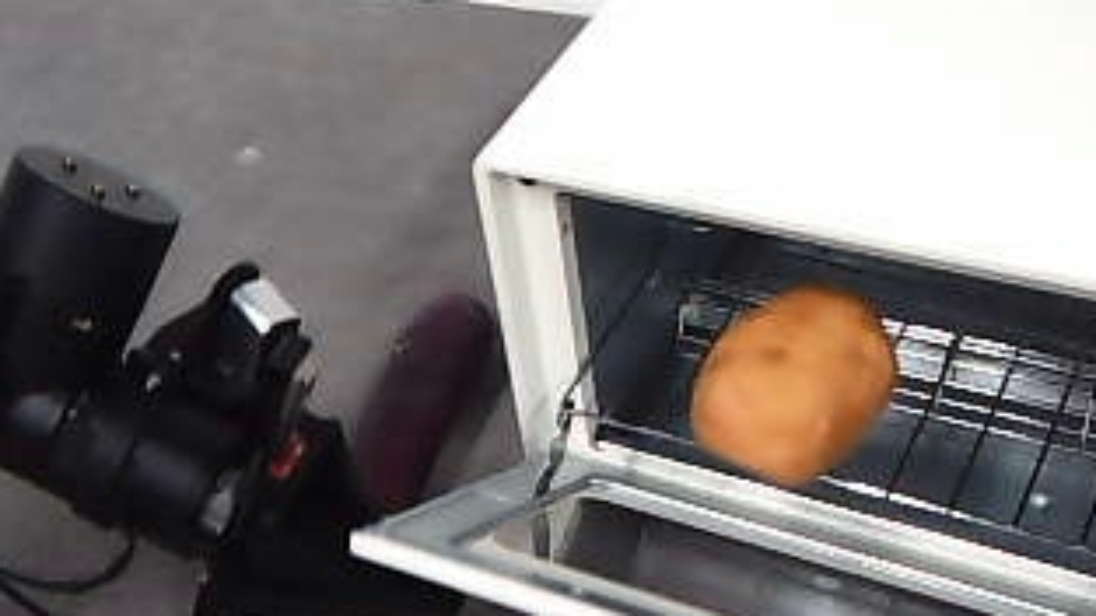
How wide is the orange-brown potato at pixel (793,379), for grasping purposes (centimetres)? 7 cm
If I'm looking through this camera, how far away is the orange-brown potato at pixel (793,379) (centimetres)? 57 cm
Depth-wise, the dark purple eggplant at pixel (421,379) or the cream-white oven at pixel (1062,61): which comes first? the cream-white oven
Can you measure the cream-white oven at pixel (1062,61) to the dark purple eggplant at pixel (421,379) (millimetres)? 316 mm
